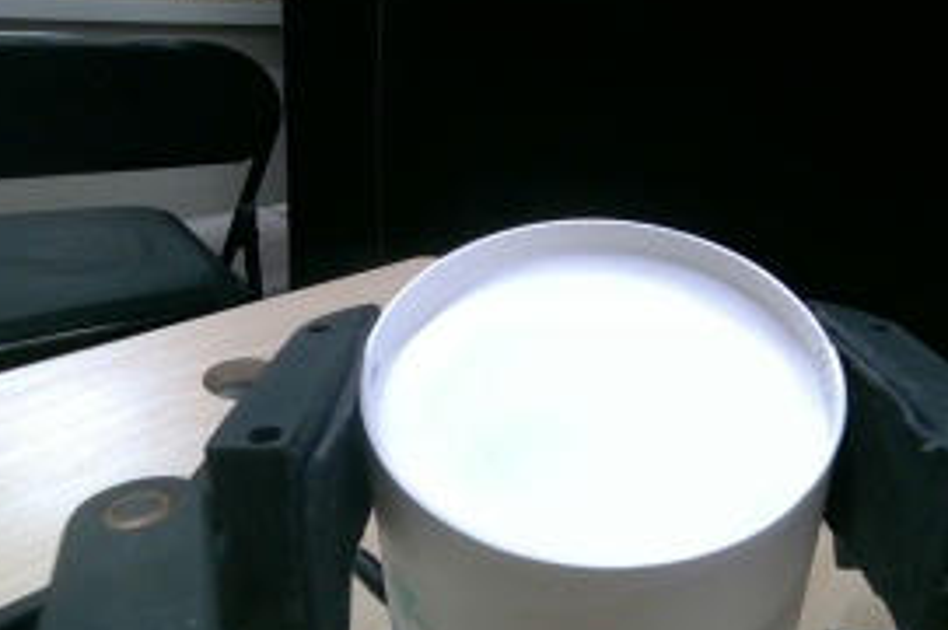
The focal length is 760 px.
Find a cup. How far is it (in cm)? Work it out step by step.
Position in the image: (599, 470)
Opposite edges: (372, 476), (830, 476)
Apparent size = 830 - 372 = 458 px
True size: about 4.7 cm
Depth = focal length * true size / apparent size = 760 * 4.7 / 458 = 7.8 cm
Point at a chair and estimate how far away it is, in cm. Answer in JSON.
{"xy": [40, 243], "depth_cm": 108.8}
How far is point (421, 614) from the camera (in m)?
0.08
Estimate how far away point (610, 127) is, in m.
1.22
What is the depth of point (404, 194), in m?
1.54
